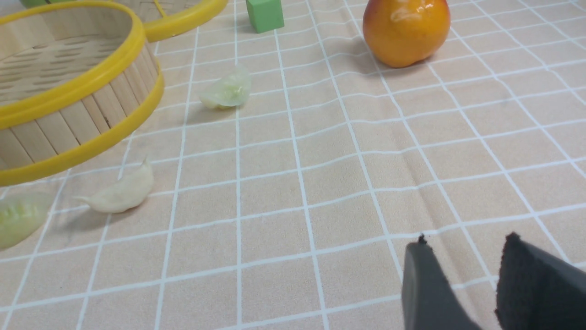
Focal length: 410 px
Let me know the depth of the steamer at (68, 91). (in meters)
Answer: The steamer at (68, 91) lies at roughly 0.328 m from the camera.
Find a whitish dumpling. Give the pixel, then the depth in meters.
Answer: (122, 193), 0.301 m
depth from camera for the green dumpling at (226, 90)
(in meters)
Answer: Along the camera's viewing axis, the green dumpling at (226, 90) is 0.394 m out.
